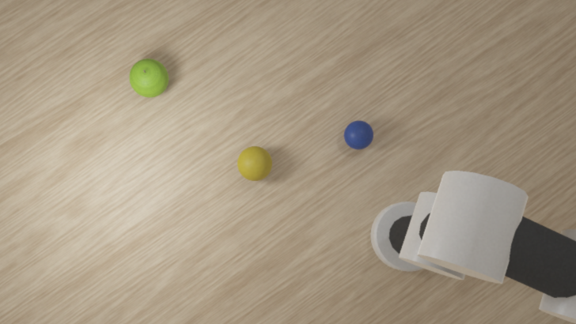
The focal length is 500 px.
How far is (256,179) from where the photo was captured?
3.067 ft

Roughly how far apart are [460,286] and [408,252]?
28.3 centimetres

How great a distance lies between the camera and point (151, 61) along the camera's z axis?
93.9 cm

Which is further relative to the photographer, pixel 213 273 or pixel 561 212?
pixel 561 212

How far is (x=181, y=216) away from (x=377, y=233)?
37.7cm

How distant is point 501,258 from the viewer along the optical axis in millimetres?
571

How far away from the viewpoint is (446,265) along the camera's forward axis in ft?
2.015

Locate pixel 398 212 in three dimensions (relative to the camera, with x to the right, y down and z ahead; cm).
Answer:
(20.8, 9.7, 94.9)

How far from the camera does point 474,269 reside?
560 millimetres

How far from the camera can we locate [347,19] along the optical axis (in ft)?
3.413

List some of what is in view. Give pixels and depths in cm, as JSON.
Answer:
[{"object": "ball", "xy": [358, 134], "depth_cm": 94.6}]

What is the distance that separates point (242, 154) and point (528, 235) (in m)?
0.508

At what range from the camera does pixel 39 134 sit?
96.2 centimetres

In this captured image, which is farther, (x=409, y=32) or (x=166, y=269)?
(x=409, y=32)

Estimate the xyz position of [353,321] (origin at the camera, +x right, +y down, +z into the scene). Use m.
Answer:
(0.124, 0.304, 0.946)

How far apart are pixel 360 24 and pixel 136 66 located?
0.459 m

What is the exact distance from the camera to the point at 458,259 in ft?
1.854

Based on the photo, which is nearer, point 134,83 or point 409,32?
point 134,83
